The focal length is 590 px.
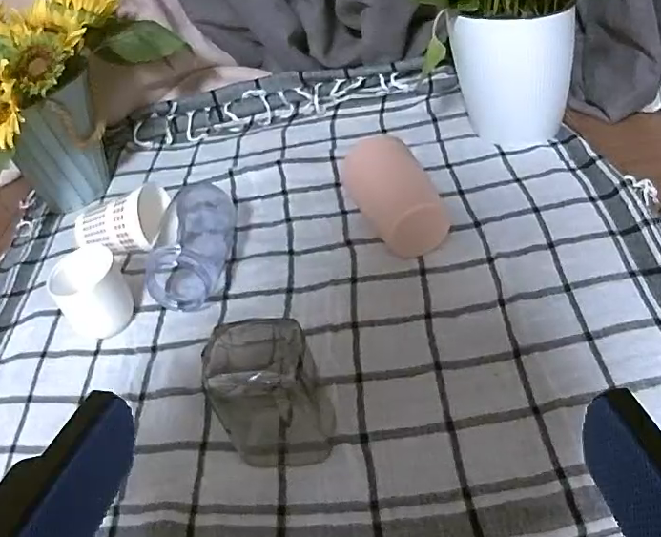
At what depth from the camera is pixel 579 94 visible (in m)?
0.654

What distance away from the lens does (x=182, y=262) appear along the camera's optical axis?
0.479m

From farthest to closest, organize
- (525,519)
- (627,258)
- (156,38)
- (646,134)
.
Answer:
(156,38) > (646,134) > (627,258) > (525,519)

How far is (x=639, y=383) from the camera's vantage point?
0.360 m

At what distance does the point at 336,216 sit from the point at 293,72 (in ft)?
0.928

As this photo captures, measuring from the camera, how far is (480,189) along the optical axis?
56.4 cm

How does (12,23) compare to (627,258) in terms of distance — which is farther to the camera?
(12,23)

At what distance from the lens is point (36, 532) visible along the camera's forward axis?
0.076m

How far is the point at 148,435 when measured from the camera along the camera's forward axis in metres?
0.417

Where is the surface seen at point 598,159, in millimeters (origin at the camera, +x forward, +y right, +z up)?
(549, 273, 109)

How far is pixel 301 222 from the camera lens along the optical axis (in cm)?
58.2

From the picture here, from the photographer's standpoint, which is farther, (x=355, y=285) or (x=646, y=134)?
(x=646, y=134)

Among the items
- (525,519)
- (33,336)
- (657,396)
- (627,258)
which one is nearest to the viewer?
(525,519)

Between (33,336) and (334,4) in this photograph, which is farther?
(334,4)

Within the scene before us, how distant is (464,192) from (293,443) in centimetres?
30.9

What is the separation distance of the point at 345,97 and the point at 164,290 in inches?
15.28

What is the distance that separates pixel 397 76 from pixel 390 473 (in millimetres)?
542

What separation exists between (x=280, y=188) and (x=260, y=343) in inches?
12.42

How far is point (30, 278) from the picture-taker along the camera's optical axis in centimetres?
60.2

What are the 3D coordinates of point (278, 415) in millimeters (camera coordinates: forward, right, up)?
(345, -32, -88)

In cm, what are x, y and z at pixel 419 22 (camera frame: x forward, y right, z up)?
(71.3, 11.4, 32.0)

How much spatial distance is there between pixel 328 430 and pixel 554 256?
23.9cm

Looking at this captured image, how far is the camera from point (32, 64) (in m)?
0.531
